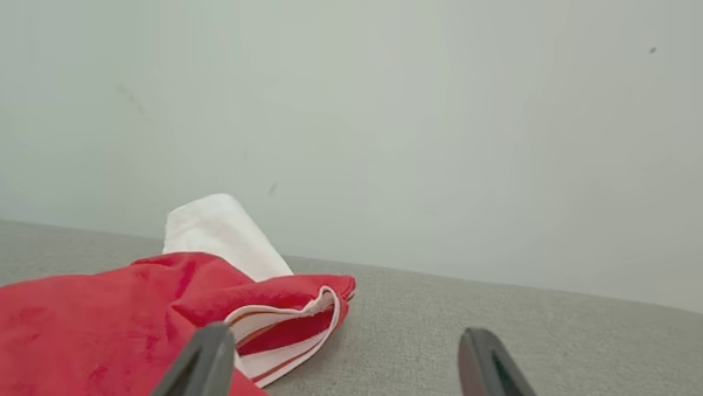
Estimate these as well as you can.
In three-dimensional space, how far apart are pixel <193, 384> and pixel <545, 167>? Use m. Approximately 0.591 meters.
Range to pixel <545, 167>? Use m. Approximately 0.625 meters.
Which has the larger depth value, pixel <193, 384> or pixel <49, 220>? Pixel <49, 220>.
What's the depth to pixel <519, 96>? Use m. Approximately 0.603 meters.
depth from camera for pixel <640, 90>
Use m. Approximately 0.594 meters.
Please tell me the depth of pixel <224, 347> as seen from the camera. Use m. Approximately 0.093 meters.
